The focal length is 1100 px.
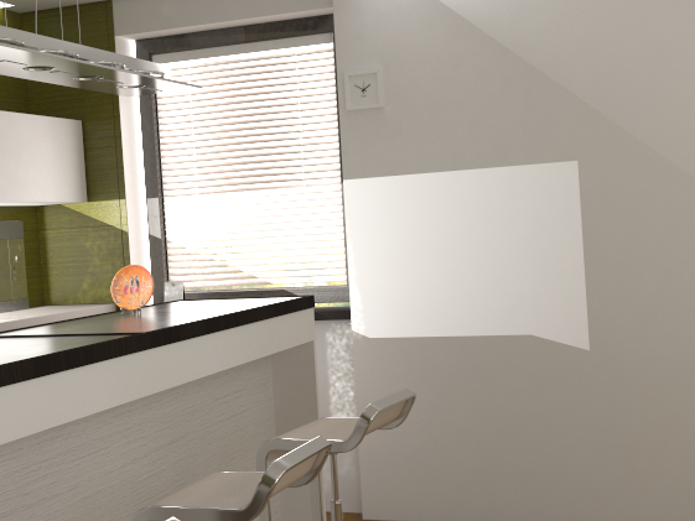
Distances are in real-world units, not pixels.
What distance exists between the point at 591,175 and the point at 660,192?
0.30 metres

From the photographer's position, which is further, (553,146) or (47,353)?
(553,146)

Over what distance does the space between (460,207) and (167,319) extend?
1707mm

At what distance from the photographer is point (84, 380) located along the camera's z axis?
3.05m

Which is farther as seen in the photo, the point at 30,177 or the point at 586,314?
the point at 30,177

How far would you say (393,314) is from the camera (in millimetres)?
5192

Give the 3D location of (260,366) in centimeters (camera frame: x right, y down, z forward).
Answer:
(-37, 46, 471)

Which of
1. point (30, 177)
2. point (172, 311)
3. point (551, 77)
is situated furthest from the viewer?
point (30, 177)

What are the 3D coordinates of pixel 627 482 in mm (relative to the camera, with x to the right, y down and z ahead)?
(1238, 983, 4879)

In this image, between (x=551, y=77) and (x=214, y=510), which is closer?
(x=214, y=510)

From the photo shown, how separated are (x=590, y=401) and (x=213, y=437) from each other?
68.3 inches

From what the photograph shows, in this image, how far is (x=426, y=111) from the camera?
5.09 metres

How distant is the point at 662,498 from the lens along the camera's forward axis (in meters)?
4.84

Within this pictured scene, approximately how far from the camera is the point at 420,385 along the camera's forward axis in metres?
5.17

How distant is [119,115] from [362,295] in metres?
1.64

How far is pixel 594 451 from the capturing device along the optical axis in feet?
16.1

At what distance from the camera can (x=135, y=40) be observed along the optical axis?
19.2ft

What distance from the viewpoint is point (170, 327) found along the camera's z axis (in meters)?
3.52

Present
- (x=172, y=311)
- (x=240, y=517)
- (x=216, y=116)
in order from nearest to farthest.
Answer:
1. (x=240, y=517)
2. (x=172, y=311)
3. (x=216, y=116)

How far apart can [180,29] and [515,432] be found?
8.62 feet

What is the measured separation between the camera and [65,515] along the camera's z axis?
327cm

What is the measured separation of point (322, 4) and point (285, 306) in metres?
1.69

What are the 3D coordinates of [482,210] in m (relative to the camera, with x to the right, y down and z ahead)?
(0.61, -0.22, 5.03)
